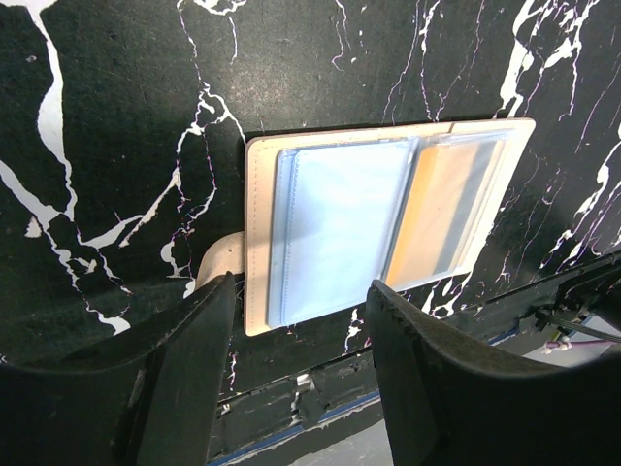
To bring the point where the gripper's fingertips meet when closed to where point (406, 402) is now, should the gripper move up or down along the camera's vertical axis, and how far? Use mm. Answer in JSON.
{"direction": "down", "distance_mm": 21}

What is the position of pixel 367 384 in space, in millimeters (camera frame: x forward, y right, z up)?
(303, 51, -119)

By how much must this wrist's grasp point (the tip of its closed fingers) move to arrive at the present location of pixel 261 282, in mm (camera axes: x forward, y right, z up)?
(29, -18, -3)

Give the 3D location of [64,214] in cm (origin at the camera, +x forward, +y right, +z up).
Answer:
(12.4, -7.9, 0.7)

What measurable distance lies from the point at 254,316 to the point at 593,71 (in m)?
0.228

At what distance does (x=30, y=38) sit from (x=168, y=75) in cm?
3.4

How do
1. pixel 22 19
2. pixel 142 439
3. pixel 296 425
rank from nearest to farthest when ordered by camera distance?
pixel 142 439, pixel 22 19, pixel 296 425

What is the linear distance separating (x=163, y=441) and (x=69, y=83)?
0.096m

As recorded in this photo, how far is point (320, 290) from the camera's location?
0.200 metres

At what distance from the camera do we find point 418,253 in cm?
22.2

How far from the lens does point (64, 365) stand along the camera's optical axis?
0.205 feet

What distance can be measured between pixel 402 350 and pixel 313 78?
0.322 ft

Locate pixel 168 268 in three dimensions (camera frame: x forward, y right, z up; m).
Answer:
(0.155, -0.055, -0.013)

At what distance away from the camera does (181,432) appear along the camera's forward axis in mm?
89

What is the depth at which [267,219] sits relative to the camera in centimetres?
15.9

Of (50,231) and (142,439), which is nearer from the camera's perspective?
(142,439)

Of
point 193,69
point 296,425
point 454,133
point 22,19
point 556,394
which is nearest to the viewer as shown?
point 556,394

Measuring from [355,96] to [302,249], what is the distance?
2.76 inches

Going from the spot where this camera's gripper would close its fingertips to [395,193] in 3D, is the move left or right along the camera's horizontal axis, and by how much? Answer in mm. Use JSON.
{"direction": "right", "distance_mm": 46}

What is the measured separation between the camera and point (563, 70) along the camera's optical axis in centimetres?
19.7

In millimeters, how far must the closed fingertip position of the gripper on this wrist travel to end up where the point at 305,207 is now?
35

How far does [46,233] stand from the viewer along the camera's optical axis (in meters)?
0.125

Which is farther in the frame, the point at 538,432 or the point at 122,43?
the point at 122,43

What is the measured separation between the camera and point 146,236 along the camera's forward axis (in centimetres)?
14.2

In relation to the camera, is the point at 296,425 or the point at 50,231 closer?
the point at 50,231

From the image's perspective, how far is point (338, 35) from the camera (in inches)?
5.22

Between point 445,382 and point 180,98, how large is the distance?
10.9 centimetres
